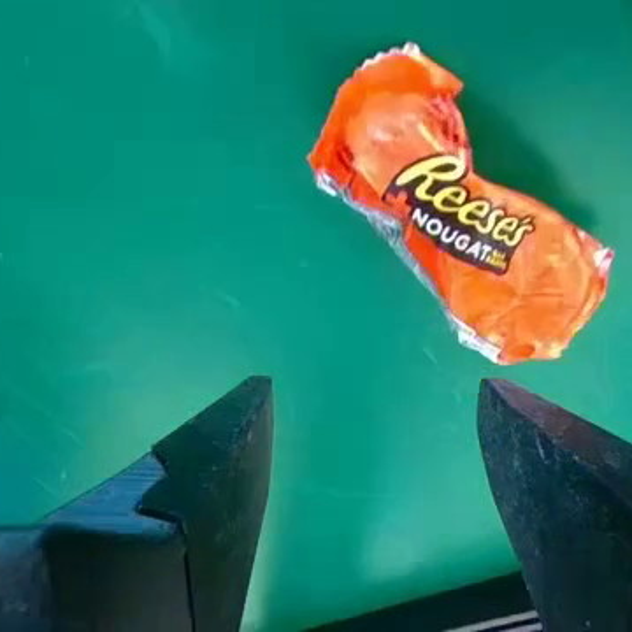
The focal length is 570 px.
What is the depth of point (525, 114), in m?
0.120
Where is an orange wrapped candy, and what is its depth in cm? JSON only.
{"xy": [460, 230], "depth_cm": 11.2}
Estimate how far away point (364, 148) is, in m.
0.112
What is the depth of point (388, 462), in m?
0.211
